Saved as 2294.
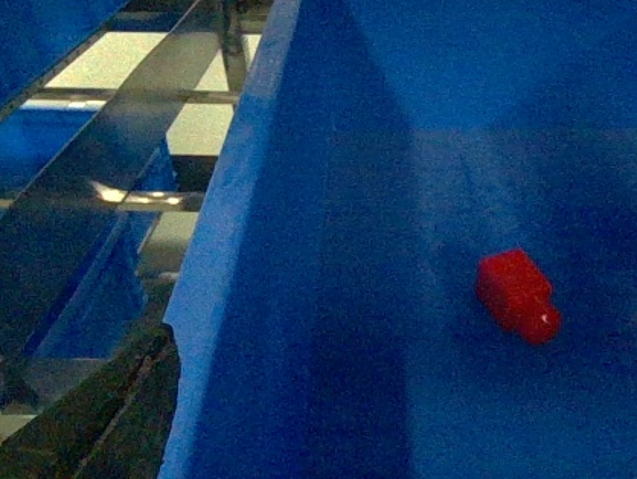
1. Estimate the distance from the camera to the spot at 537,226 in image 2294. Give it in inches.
18.2
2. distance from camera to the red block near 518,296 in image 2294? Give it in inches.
14.2
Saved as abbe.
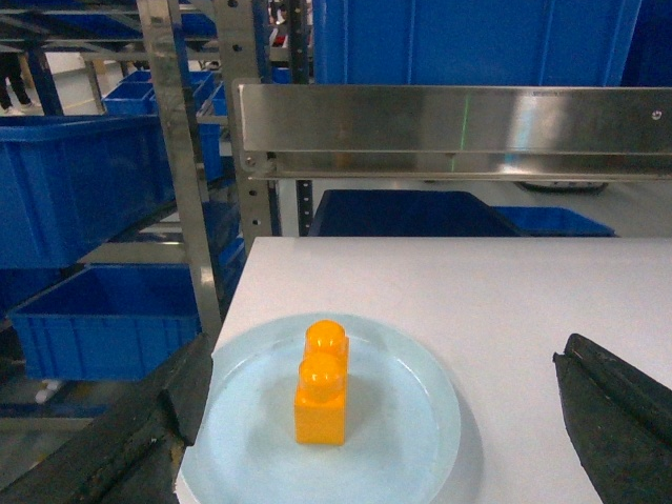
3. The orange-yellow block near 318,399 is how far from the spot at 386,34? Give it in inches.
14.2
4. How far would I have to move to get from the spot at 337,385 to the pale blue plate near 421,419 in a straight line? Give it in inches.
3.0
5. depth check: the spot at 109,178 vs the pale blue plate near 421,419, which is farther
spot at 109,178
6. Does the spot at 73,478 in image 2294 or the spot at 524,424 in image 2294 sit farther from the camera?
spot at 524,424 in image 2294
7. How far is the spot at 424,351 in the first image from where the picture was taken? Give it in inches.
14.8
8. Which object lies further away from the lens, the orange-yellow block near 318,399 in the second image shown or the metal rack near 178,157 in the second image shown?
metal rack
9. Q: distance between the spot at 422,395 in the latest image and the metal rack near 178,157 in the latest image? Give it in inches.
18.7
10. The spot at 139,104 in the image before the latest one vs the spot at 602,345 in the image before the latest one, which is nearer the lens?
spot at 602,345 in the image before the latest one
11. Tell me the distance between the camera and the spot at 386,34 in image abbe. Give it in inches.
16.9
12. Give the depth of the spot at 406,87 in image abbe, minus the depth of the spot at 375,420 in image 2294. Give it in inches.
3.7
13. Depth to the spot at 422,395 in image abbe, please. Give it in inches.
11.9
